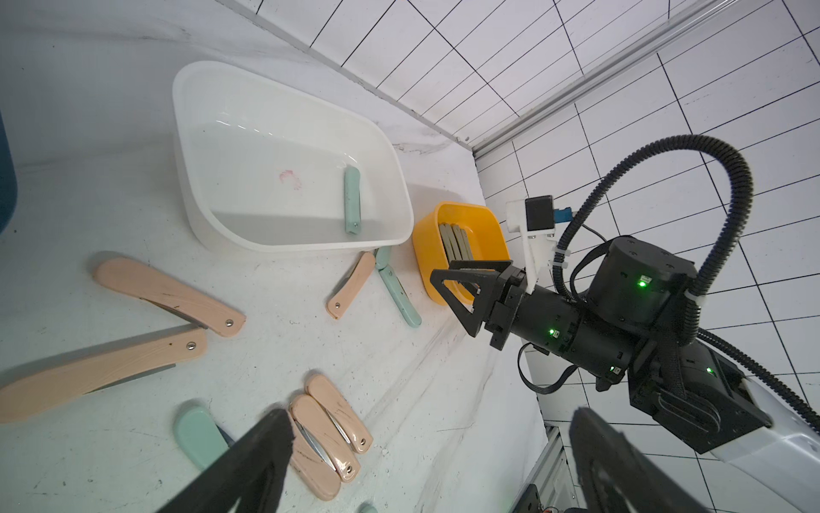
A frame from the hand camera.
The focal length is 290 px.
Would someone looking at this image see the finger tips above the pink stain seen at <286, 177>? no
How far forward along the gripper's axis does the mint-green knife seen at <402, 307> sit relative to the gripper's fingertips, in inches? 11.0 in
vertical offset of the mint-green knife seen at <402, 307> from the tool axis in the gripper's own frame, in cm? 16.0 cm down
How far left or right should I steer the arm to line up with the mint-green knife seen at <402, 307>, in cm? 3.0 cm to the left
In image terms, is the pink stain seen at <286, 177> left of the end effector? yes
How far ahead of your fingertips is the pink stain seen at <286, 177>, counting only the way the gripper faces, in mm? 275 mm
